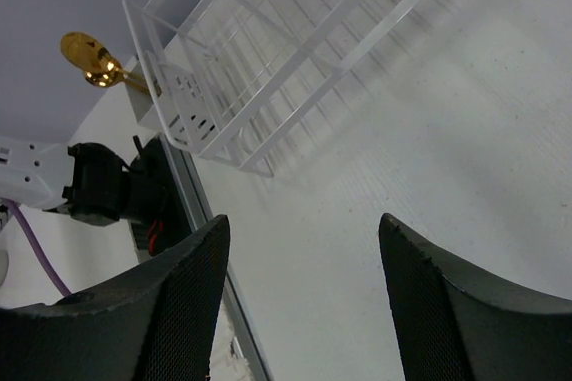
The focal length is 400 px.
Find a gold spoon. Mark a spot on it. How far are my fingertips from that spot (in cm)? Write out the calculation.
Where the fingertips would meet: at (305, 212), depth ≈ 14.9 cm
Gold spoon: at (82, 49), depth ≈ 42.5 cm
Ahead = object depth − fingertip depth = 42.5 − 14.9 = 27.6 cm
Right of the fingertips ≈ -24.6 cm
Down from the fingertips ≈ -14.4 cm
Total distance = √(ahead² + right² + down²) = √(27.6² + (-24.6)² + (-14.4)²) = 39.7 cm
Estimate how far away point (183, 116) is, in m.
0.387
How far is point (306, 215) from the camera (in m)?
0.416
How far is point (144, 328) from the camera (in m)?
0.069
